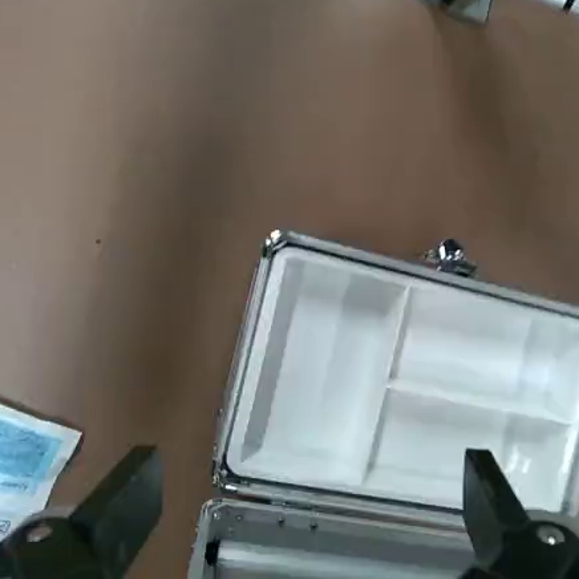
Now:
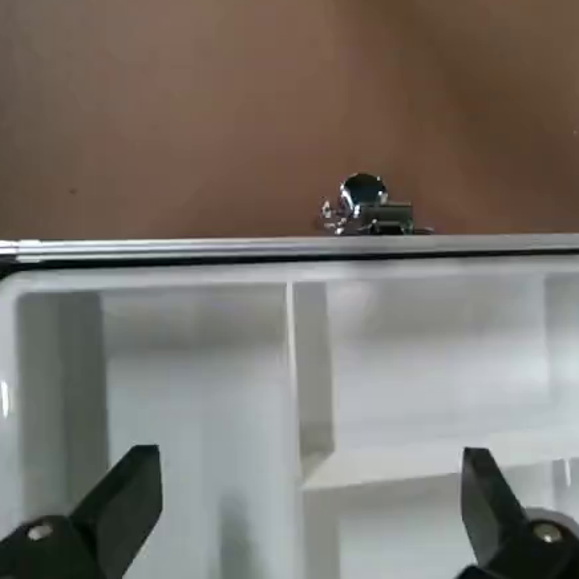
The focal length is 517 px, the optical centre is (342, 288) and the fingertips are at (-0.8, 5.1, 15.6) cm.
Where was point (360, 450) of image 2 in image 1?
[413, 381]
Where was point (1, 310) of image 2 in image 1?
[279, 261]
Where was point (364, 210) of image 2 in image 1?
[452, 260]
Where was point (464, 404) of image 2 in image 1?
[468, 375]
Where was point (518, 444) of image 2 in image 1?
[493, 402]
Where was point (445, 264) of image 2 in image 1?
[486, 299]
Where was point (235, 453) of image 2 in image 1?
[346, 365]
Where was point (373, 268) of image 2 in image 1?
[451, 291]
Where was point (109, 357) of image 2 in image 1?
[300, 295]
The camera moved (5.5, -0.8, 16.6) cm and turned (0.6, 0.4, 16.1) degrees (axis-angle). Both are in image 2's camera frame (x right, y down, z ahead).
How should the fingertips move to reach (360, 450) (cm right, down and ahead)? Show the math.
Same point in image 1: (413, 381)
Lens distortion: small
Corrected for the turn = (413, 381) rotated by (-0.6, -0.4, -16.1) degrees = (433, 364)
Parallax in y = 364 − 450 = -86 px
Pixels from centre = 364 − 288 = 76 px
Depth = (focal length × move down − pixels from centre × move ahead) ÷ parallax = (517 × (-0.8) − 76 × 16.6) ÷ (-86) = (-413.6 − 1261.6) ÷ (-86) = -1675.2 ÷ (-86) = 19.5 cm
Right of the camera = (x − centre x) × depth ÷ focal length = (360 − 342) × 19.5 ÷ 517 = 0.7 cm
Down from the camera = (y − centre y) × depth ÷ focal length = (450 − 288) × 19.5 ÷ 517 = 6.1 cm
Offset = (right, down, depth) − fingertips = (0.7, 6.1, 19.5) − (-0.8, 5.1, 15.6) = (1.5, 1.0, 3.9) cm
Would closing now pinch that exact spot? no
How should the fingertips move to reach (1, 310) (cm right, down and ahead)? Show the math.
Same point in image 1: (279, 261)
Lens distortion: small
Corrected for the turn = (279, 261) rotated by (-0.6, -0.4, -16.1) degrees = (271, 285)
Parallax in x = 271 − 1 = 270 px
Pixels from centre = 271 − 342 = -71 px
Depth = (focal length × move right − pixels from centre × move ahead) ÷ parallax = (517 × 5.5 − (-71) × 16.6) ÷ 270 = (2843.5 − (-1178.6)) ÷ 270 = 4022.1 ÷ 270 = 14.9 cm
Right of the camera = (x − centre x) × depth ÷ focal length = (1 − 342) × 14.9 ÷ 517 = -9.8 cm
Down from the camera = (y − centre y) × depth ÷ focal length = (310 − 288) × 14.9 ÷ 517 = 0.6 cm
Offset = (right, down, depth) − fingertips = (-9.8, 0.6, 14.9) − (-0.8, 5.1, 15.6) = (-9.0, -4.5, -0.7) cm
Would closing now pinch that exact spot? no
